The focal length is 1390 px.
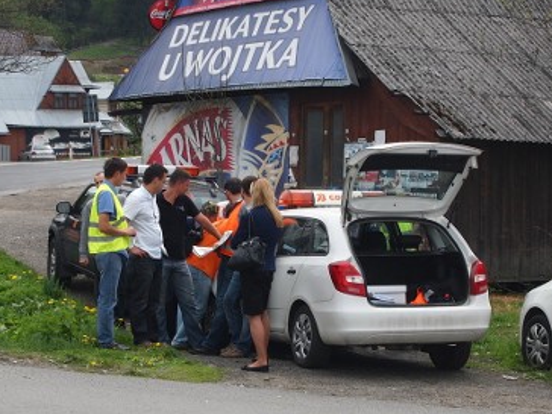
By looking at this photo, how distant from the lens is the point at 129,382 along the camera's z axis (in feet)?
39.4

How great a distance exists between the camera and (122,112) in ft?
97.2

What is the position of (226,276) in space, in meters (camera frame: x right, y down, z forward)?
(-0.52, 0.74, 14.66)

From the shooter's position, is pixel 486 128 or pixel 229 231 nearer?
pixel 229 231

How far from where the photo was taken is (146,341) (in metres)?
14.3

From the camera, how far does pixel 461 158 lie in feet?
45.7

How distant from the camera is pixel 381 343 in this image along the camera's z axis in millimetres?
13235

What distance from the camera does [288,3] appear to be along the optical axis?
23.9m

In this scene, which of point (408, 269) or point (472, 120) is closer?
point (408, 269)

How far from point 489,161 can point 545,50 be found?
327cm

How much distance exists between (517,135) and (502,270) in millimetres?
2374

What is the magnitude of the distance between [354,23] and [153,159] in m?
6.96

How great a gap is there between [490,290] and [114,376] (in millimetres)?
11499

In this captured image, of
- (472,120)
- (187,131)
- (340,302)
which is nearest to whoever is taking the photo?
(340,302)

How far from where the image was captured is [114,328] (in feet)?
49.1

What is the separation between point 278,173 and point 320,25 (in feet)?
10.1

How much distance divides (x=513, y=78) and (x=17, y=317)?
1131 cm

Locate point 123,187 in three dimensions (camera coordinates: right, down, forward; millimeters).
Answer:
(-2104, -272, 19105)

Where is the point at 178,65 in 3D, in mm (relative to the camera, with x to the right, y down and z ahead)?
(-1888, -2722, 26743)

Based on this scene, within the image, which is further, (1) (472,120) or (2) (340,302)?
(1) (472,120)

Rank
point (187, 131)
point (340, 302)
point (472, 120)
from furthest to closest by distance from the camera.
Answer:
1. point (187, 131)
2. point (472, 120)
3. point (340, 302)

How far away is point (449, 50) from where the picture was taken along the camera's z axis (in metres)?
23.1

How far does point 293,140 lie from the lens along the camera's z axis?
2428 cm
